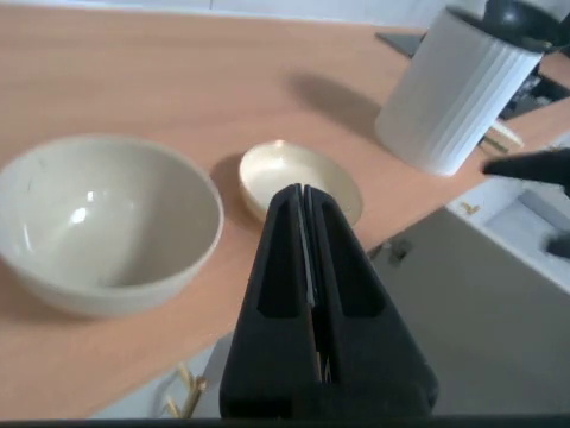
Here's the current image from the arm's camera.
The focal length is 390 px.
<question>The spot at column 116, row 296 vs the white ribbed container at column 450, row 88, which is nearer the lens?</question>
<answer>The spot at column 116, row 296.</answer>
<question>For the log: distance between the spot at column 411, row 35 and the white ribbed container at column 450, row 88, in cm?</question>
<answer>Roughly 68.8 centimeters.</answer>
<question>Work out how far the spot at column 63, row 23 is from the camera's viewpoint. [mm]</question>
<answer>Roughly 546 millimeters.</answer>
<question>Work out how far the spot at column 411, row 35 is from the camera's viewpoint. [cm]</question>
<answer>Roughly 108.7 centimeters.</answer>
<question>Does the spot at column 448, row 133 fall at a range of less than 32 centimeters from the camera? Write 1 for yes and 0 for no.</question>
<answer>0</answer>
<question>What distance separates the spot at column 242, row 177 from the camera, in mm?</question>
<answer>Roughly 388 millimeters.</answer>
